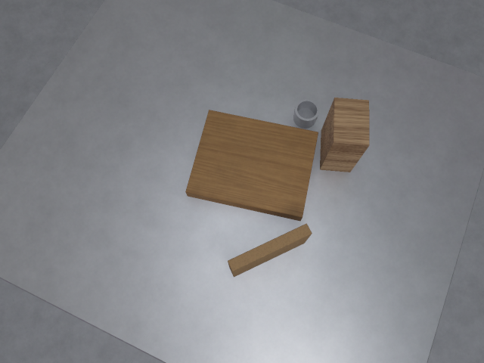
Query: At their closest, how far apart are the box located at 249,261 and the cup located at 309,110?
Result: 20.8 centimetres
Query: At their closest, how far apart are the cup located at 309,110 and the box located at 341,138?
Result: 1.8 centimetres
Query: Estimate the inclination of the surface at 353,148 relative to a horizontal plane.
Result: 90 degrees
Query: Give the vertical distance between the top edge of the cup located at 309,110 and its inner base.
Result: 2.7 centimetres
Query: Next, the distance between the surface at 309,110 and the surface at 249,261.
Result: 33.5 centimetres
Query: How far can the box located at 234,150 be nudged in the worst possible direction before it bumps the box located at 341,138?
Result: 0.9 centimetres
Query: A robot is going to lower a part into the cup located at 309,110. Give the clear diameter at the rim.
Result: 3.7 centimetres
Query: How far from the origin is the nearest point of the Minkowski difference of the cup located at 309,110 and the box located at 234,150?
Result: 1.5 centimetres
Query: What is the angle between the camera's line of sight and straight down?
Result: 19 degrees
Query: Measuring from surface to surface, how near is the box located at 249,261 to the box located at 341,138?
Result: 12.9 centimetres
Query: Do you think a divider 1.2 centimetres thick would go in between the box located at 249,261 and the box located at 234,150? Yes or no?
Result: yes
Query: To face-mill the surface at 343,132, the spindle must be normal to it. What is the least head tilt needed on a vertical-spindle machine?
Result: 0 degrees
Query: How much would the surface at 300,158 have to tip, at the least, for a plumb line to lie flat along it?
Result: 90 degrees
